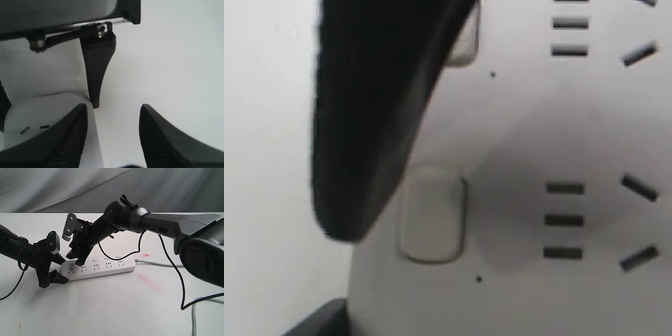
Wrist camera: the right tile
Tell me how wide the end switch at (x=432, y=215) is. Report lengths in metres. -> Approx. 0.012 m.
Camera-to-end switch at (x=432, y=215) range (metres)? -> Approx. 0.105 m.
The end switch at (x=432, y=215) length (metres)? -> Approx. 0.017 m.
